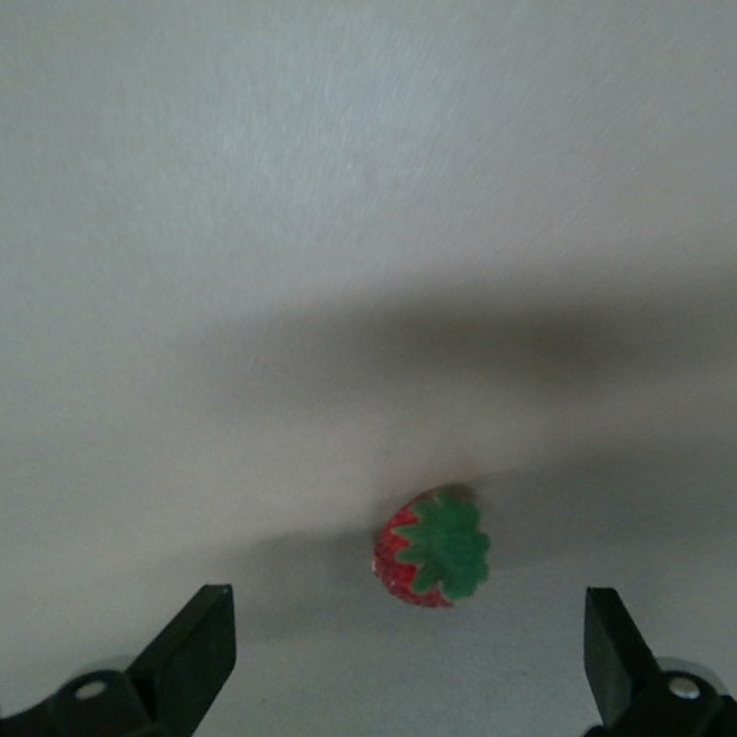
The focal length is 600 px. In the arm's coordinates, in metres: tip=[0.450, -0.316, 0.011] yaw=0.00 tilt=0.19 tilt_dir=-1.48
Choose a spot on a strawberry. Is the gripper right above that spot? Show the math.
Strawberry: at (432, 548)
Spot straight below the gripper: (412, 586)
Error right in the picture ≈ 0.006 m
Error up in the picture ≈ 0.010 m
Picture right, in the arm's axes = (cos(yaw), sin(yaw)) = (cos(0.00), sin(0.00)) = (1.000, 0.000)
Picture up, in the arm's axes = (-sin(yaw), cos(yaw)) = (0.000, 1.000)
Move = error right × picture right + error up × picture up = 0.006 × (1.000, 0.000) + 0.010 × (0.000, 1.000) = (0.006, 0.010) m
New position = tip + move = (0.450, -0.316) + (0.006, 0.010) = (0.456, -0.306) m
Distance to move = √(0.006² + 0.010²) = 0.012 m
Lined up (within 0.02 m)? 0.012 < 0.02, so yes
